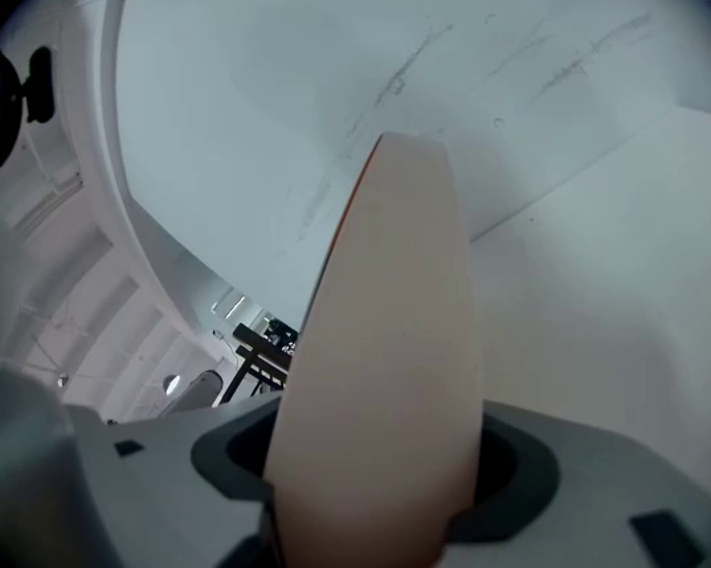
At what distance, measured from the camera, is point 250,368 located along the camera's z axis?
1810 mm

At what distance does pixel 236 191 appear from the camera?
0.486 m

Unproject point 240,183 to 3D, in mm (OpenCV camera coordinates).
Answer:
(-304, -267, 462)

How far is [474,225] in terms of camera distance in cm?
32.1

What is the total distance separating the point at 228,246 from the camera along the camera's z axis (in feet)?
2.270

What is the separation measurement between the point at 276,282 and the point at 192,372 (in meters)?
6.906

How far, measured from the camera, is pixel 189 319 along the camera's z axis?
2.727 m

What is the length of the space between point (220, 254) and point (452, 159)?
871 millimetres

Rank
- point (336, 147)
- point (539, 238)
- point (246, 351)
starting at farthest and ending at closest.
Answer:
1. point (246, 351)
2. point (336, 147)
3. point (539, 238)

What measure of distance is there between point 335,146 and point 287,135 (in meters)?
0.107

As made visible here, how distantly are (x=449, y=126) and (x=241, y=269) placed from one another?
825mm

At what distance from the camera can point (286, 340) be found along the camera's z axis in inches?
232.36

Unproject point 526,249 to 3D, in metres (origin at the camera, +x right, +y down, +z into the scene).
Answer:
(0.232, -0.050, 0.220)

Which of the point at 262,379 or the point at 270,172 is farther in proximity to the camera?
the point at 262,379

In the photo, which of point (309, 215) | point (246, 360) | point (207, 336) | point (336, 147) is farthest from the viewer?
point (207, 336)

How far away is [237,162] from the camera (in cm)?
41.9

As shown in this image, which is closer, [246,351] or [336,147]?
[336,147]

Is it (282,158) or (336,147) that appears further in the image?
(282,158)

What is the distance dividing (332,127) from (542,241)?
14.62 inches

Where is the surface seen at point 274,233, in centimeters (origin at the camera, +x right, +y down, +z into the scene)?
(-23.0, -14.4, 54.5)

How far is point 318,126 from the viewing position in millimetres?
308

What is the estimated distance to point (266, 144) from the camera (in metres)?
0.365

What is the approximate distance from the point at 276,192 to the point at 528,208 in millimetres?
518
